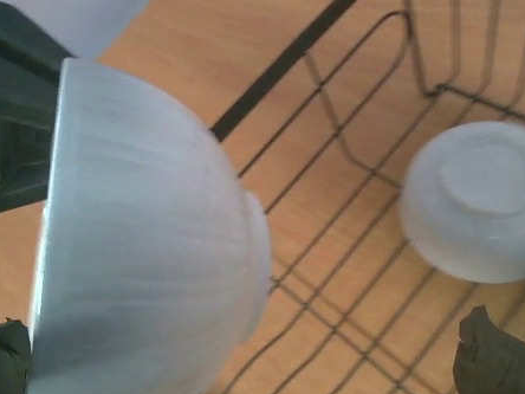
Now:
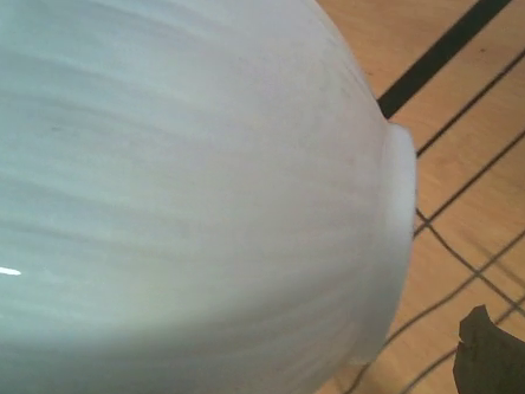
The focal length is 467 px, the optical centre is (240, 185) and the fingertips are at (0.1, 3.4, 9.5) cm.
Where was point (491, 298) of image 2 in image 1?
[289, 302]
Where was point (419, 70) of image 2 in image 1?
[235, 111]
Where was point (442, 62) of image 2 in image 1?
[251, 106]
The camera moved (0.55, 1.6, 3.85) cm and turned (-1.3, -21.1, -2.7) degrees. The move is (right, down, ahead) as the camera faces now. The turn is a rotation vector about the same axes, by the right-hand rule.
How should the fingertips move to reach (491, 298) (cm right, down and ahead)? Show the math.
In image 1: (289, 302)
Lens distortion: small, but the shift is too small to rely on once the turn is undone
Estimated depth ~ 29.3 cm
Right of the camera ~ 15.9 cm
Down from the camera ~ 7.2 cm
Offset = (right, down, depth) - fingertips = (15.9, 7.2, 29.3) - (0.1, 3.4, 9.5) = (15.8, 3.8, 19.8) cm
If I closed now, would that point be between the fingertips? no
